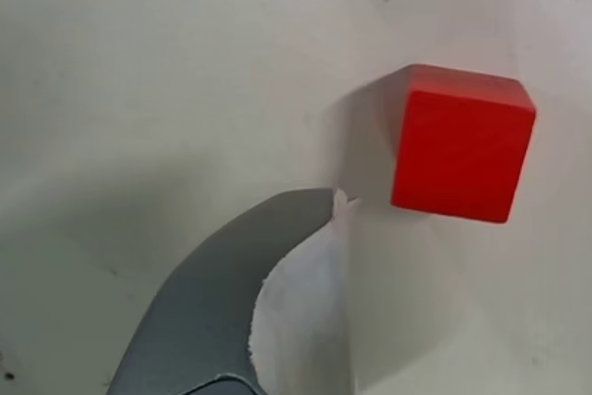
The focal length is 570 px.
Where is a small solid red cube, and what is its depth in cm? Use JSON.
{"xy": [468, 123], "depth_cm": 17.8}
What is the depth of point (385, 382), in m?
0.285
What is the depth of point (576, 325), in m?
0.253
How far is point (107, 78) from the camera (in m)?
0.228
